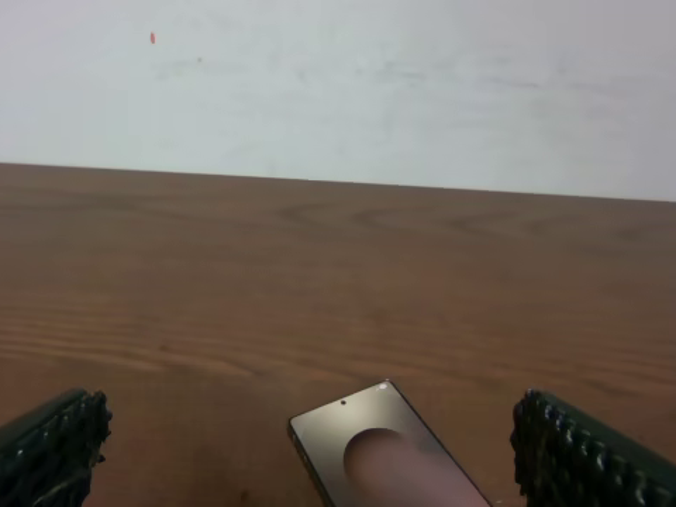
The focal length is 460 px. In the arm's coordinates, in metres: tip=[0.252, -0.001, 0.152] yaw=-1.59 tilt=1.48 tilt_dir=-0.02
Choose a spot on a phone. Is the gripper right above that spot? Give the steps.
Phone: at (393, 454)
Spot straight below the gripper: below the picture
Error right in the picture ≈ 0.055 m
Error up in the picture ≈ 0.100 m
Picture right, in the arm's axes = (cos(yaw), sin(yaw)) = (cos(-1.59), sin(-1.59)) = (-0.019, -1.000)
Picture up, in the arm's axes = (-sin(yaw), cos(yaw)) = (1.000, -0.019)
Move = error right · picture right + error up · picture up = 0.055 · (-0.019, -1.000) + 0.100 · (1.000, -0.019) = (0.099, -0.057) m
Target = tip + move = (0.252, -0.001) + (0.099, -0.057) = (0.351, -0.058) m
Distance to move = √(0.099² + (-0.057)²) = 0.114 m
Lined up (within 0.02 m)? 0.114 ≥ 0.02, so no
